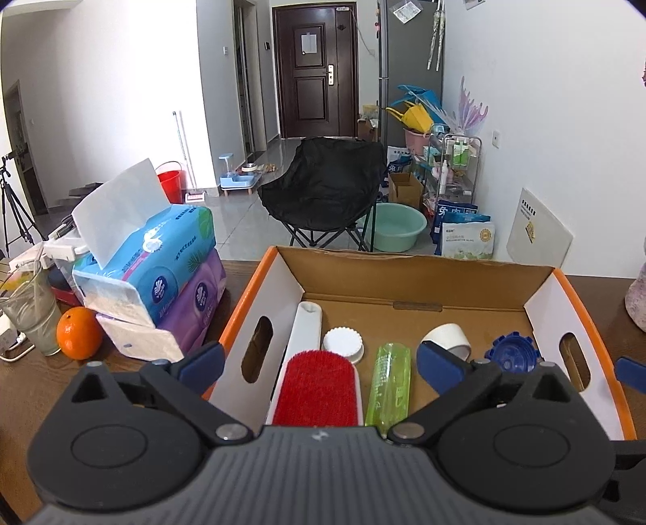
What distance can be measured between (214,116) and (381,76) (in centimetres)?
153.8

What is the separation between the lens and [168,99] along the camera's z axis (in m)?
2.040

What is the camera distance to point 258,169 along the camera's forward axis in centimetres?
281.8

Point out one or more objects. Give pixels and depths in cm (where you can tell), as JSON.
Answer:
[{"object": "green translucent bottle", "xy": [390, 388], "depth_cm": 23.0}, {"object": "wooden table", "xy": [32, 388]}, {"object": "red-faced lint brush", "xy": [317, 388], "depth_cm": 18.0}, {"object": "white ridged cap", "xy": [343, 343], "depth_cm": 28.1}, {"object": "cardboard box", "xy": [408, 275], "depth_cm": 31.7}, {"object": "glass", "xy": [30, 319]}]

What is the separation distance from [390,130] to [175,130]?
6.357 feet

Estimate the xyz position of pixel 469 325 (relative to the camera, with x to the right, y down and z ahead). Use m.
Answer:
(0.169, 0.063, 0.312)

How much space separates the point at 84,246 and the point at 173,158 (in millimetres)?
2592

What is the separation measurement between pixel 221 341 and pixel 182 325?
2.88 inches

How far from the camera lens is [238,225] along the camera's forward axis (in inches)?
84.33

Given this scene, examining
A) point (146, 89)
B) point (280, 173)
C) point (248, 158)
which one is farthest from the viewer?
point (248, 158)

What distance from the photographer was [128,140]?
7.467 feet

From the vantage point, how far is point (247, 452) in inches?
2.03

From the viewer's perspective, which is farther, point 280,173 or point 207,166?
point 280,173

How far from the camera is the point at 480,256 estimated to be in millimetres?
1455

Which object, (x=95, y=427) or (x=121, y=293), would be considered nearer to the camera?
(x=95, y=427)

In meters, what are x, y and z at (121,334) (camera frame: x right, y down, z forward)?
(-0.204, 0.066, 0.254)

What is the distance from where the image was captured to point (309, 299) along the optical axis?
0.355 meters

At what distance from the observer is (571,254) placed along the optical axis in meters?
0.784
